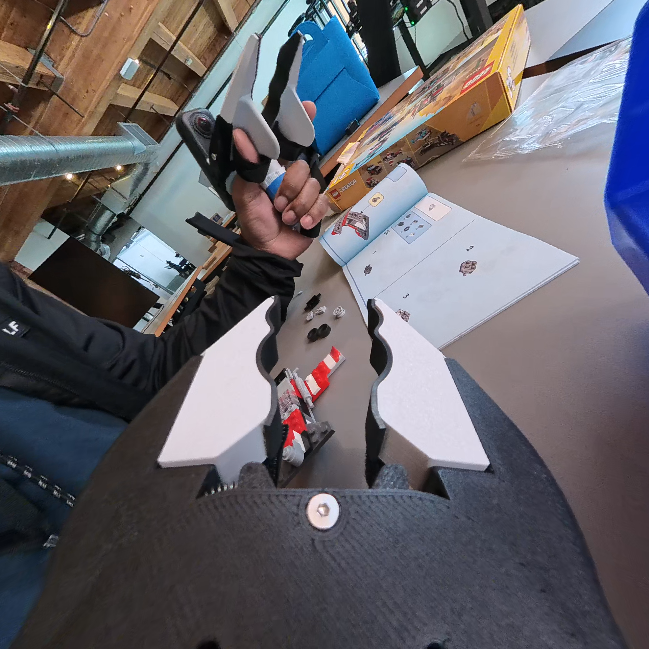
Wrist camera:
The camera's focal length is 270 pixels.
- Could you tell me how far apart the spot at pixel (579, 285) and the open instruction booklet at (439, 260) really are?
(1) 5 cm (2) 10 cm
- 2
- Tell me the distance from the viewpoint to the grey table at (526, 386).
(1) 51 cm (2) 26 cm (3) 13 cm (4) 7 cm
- 3
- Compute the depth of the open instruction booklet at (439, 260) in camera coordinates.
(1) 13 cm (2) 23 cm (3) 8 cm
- 2
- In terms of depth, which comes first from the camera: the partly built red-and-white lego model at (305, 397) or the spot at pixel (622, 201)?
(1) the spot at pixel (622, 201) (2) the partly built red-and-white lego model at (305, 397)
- 1
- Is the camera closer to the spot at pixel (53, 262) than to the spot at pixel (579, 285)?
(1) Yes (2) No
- 2
